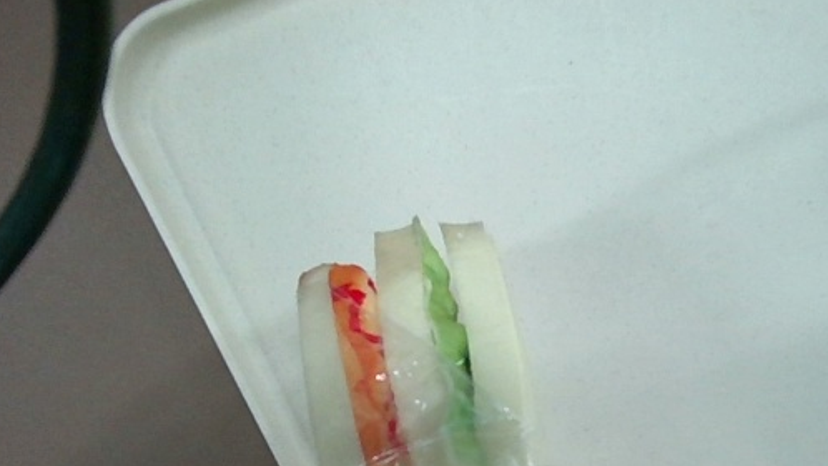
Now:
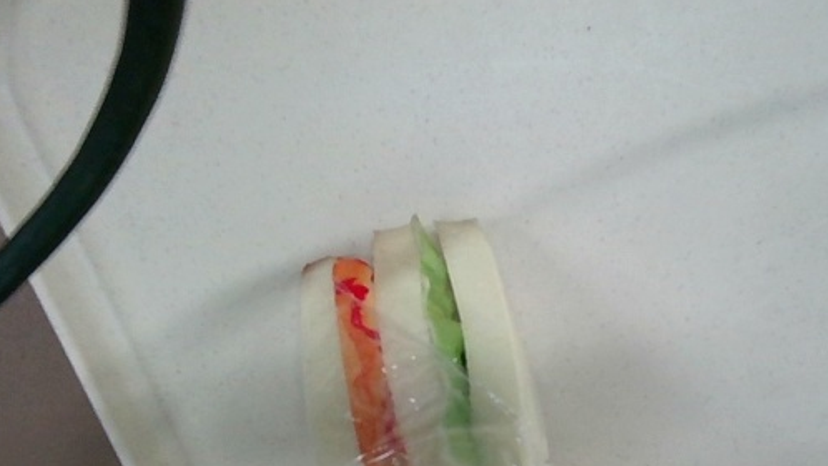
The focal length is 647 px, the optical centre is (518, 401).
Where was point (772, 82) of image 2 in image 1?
[701, 93]
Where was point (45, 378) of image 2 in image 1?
[175, 344]
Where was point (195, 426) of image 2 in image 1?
[293, 372]
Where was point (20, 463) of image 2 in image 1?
[156, 412]
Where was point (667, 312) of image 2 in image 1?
[639, 262]
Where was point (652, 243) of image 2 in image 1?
[625, 213]
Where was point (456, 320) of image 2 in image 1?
moved
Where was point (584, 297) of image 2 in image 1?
[579, 254]
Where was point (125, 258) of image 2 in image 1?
[238, 247]
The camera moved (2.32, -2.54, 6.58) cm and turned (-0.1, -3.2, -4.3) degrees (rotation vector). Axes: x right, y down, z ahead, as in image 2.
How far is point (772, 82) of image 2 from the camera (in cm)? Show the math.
Same point in image 1: (701, 93)
Lens distortion: small
Corrected for the turn = (701, 93) rotated by (0.1, 3.2, 4.3) degrees = (764, 102)
Shift in y = 102 - 82 = 20 px
Pixels from centre = 102 - 401 = -299 px
Depth = (focal length · move down - pixels from centre · move ahead) / shift = (647 · (-2.54) - (-299) · 6.58) / 20 = (-1643.38 - (-1967.42)) / 20 = 324.04 / 20 = 16.2 cm
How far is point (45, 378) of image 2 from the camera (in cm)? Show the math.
Same point in image 1: (175, 344)
Lens distortion: small
Corrected for the turn = (175, 344) rotated by (0.1, 3.2, 4.3) degrees = (225, 321)
Shift in x = 225 - 45 = 180 px
Pixels from centre = 225 - 518 = -293 px
Depth = (focal length · move right - pixels from centre · move ahead) / shift = (647 · 2.32 - (-293) · 6.58) / 180 = (1501.04 - (-1927.94)) / 180 = 3428.98 / 180 = 19.0 cm
